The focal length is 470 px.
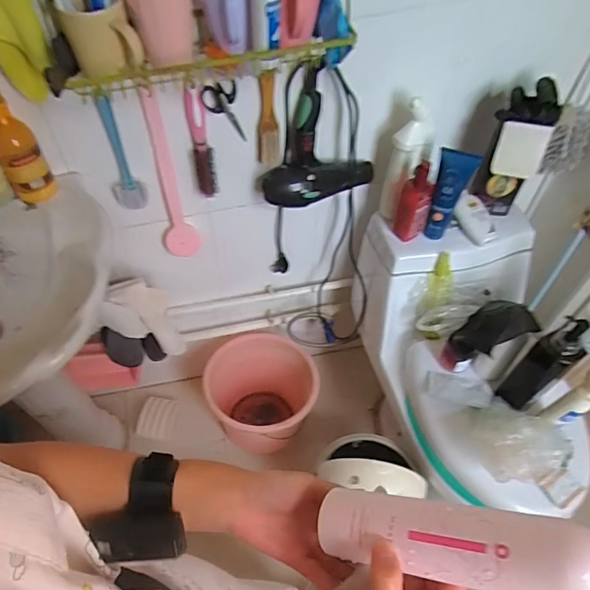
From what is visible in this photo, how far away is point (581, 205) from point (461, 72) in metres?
0.436

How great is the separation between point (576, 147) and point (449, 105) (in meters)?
0.314

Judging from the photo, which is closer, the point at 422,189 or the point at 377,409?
the point at 422,189

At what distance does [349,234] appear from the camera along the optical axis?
1216 millimetres

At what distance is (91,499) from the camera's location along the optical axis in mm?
339

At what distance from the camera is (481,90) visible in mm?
1117

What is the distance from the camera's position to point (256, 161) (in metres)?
1.015

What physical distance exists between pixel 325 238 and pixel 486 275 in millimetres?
379

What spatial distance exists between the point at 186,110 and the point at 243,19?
184 mm

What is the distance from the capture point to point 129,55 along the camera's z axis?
713 mm

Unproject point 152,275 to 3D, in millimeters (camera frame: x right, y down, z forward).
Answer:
(-354, -34, 1165)

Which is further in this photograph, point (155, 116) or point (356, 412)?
point (356, 412)

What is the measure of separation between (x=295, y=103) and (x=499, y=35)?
401 mm

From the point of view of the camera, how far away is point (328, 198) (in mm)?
1080

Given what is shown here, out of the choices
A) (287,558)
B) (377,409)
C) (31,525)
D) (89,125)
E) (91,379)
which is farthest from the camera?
(377,409)

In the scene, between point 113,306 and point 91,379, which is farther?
point 91,379

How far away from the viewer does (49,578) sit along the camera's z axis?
0.772 feet

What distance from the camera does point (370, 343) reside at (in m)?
1.397

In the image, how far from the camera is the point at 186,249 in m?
1.091

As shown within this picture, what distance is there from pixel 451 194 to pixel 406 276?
0.616 feet

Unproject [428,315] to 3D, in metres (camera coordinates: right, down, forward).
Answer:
(0.291, 0.061, 1.084)

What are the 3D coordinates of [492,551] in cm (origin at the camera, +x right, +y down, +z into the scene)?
(11.8, 15.5, 26.5)

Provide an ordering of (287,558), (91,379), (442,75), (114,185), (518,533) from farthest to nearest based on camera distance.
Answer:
(91,379)
(442,75)
(114,185)
(287,558)
(518,533)
